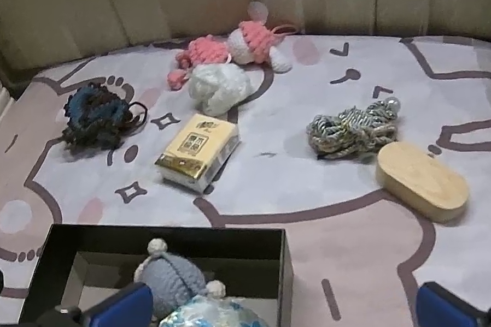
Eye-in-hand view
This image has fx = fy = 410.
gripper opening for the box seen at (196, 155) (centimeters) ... 7.8
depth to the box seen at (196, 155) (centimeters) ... 37.6
